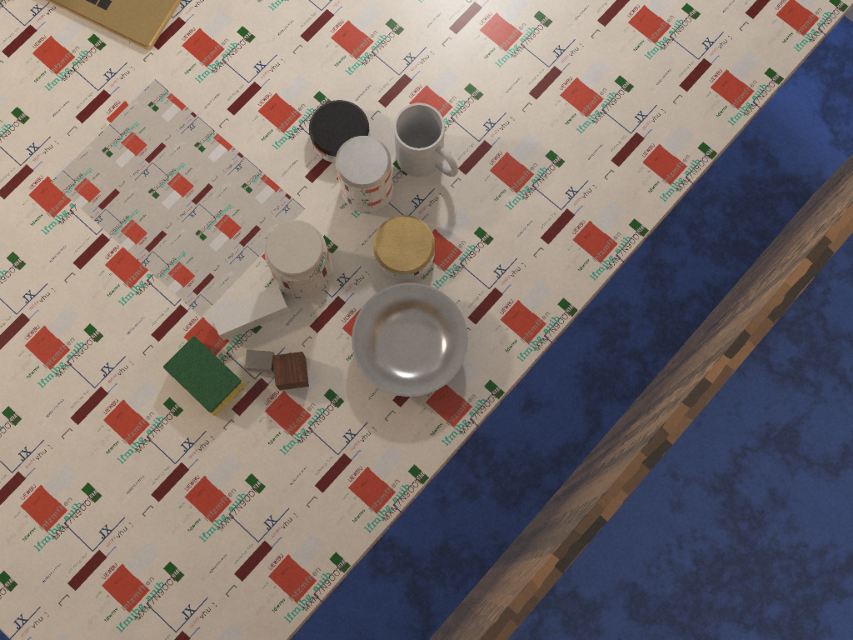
Prompt: So which is further, pixel x=741, y=391 or the sponge at x=204, y=376?
Response: pixel x=741, y=391

Prompt: Which would the camera see as farther away: pixel x=178, y=212 or pixel x=467, y=454?
Response: pixel x=467, y=454

Prompt: How far apart, point to point, are the sponge at x=204, y=376 and the block at x=290, y=371 (metres)? Digits only.
Response: 0.11

